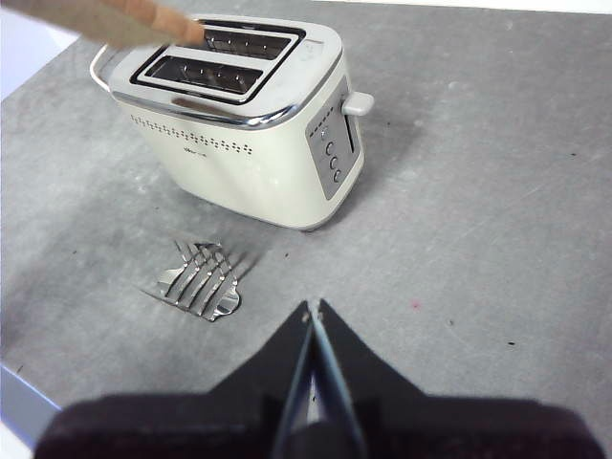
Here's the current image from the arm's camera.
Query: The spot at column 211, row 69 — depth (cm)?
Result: It's 44.0 cm away.
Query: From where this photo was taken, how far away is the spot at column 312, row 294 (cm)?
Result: Around 46.0 cm.
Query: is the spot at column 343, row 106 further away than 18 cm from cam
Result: yes
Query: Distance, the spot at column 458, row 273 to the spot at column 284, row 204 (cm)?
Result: Just about 19.2 cm.
